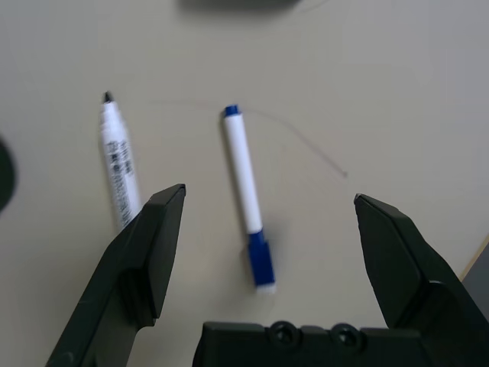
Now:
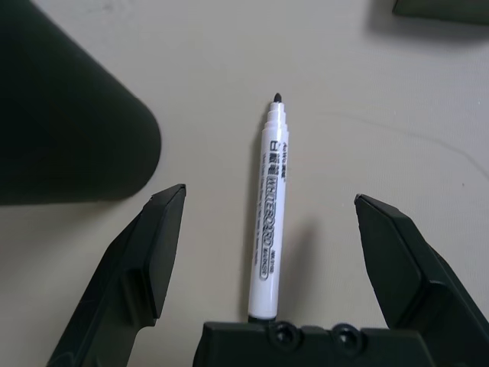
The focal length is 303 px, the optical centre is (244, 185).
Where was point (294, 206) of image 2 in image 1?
[149, 192]
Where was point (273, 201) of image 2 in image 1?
[121, 197]
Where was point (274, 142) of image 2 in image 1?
[111, 143]
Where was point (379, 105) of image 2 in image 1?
[203, 87]
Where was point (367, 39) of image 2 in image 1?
[181, 20]
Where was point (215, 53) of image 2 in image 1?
[33, 55]
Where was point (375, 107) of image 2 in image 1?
[200, 89]
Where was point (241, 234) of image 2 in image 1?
[110, 225]
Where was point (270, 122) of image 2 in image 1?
[105, 124]
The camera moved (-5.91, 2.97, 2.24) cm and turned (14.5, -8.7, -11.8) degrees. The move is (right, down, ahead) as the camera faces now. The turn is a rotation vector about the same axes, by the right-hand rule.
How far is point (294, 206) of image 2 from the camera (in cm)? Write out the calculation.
Same point in image 1: (149, 192)
Lens distortion: small
Without the rotation = (149, 192) rotated by (-14.5, 8.7, 11.8) degrees = (188, 254)
Shift in x = 188 − 294 = -106 px
Pixels from centre = 188 − 244 = -56 px
Depth = (focal length × move right − pixels from centre × move ahead) / shift = (303 × (-5.91) − (-56) × 2.24) / (-106) = (-1790.73 − (-125.44)) / (-106) = -1665.29 / (-106) = 15.7 cm
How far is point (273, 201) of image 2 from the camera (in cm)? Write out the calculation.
Same point in image 1: (121, 197)
Lens distortion: small
Without the rotation = (121, 197) rotated by (-14.5, 8.7, 11.8) degrees = (161, 252)
Shift in x = 161 − 273 = -112 px
Pixels from centre = 161 − 244 = -83 px
Depth = (focal length × move right − pixels from centre × move ahead) / shift = (303 × (-5.91) − (-83) × 2.24) / (-112) = (-1790.73 − (-185.92)) / (-112) = -1604.81 / (-112) = 14.3 cm
